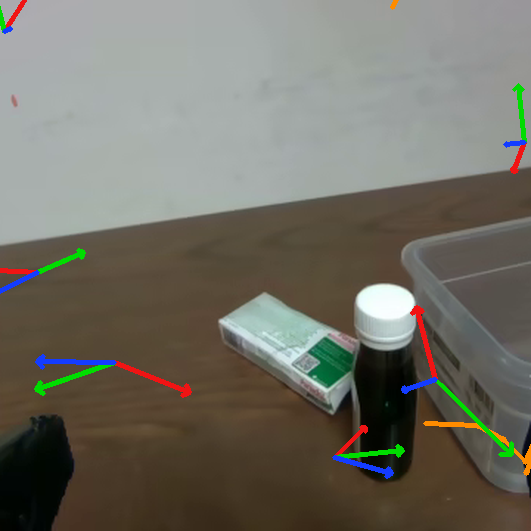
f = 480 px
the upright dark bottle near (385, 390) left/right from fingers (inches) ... 2 right
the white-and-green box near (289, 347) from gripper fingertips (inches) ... 9
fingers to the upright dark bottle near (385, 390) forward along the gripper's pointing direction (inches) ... 5
